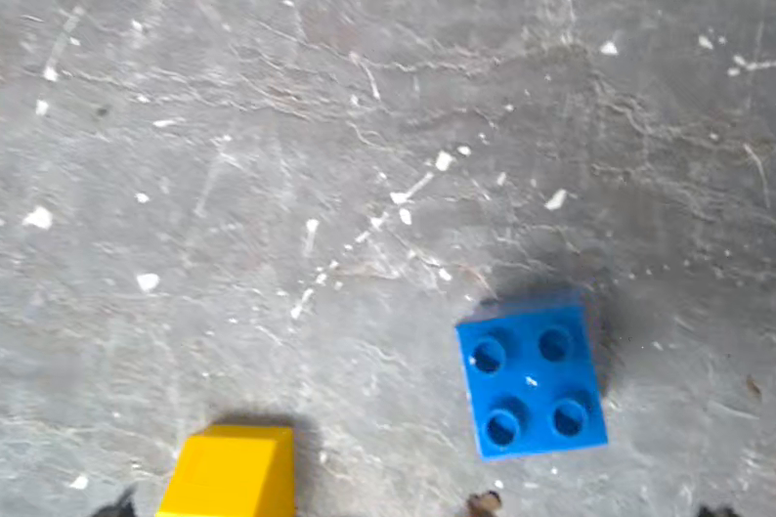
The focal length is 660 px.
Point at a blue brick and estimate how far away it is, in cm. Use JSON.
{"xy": [527, 339], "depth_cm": 16.5}
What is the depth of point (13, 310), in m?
0.250
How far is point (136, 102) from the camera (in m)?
0.243
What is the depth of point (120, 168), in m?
0.242
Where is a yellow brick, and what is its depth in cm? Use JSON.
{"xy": [227, 510], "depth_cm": 19.1}
